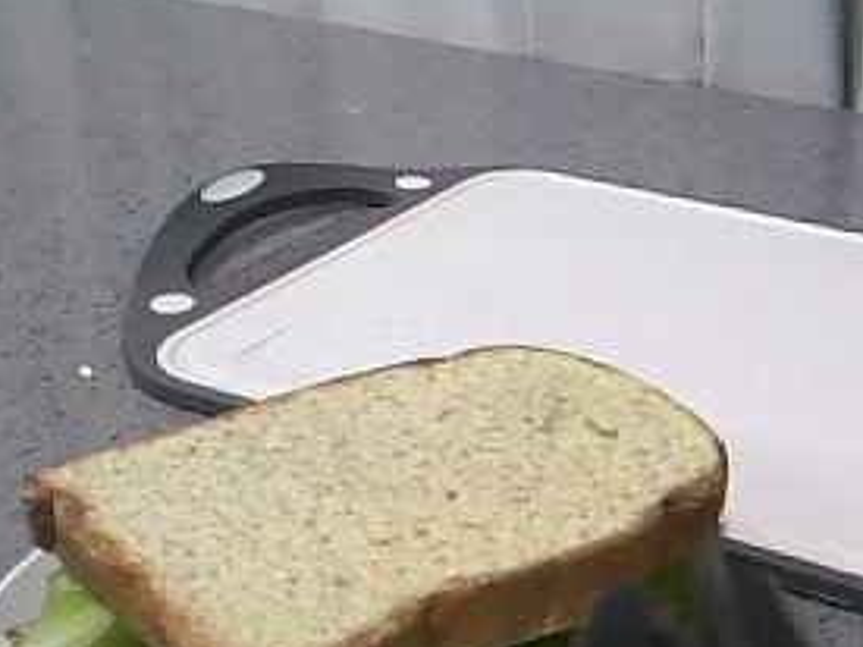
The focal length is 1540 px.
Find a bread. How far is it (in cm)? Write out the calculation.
Pixel: (331, 541)
Edge pixels: (133, 626), (719, 449)
Span in the image = √((719 - 133)² + (626 - 449)²) = 612 px
Real span ≈ 13.6 cm
Distance from the camera = focal length × real span / span in the image = 1540 × 13.6 / 612 = 34.2 cm
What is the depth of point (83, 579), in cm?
33.9
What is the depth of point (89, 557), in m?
0.33
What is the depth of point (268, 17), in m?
0.98
